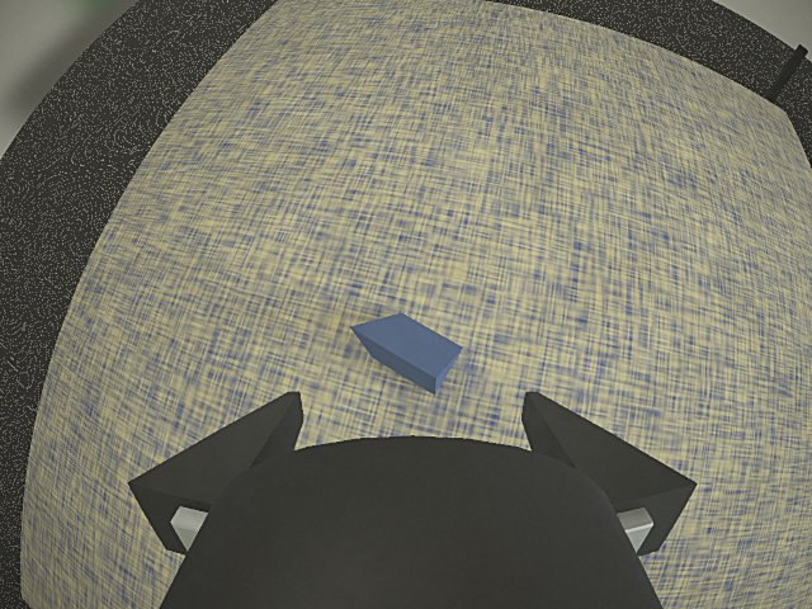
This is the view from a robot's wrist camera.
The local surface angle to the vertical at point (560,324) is 90°.
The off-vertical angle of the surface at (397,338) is 27°.
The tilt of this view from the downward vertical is 20°.
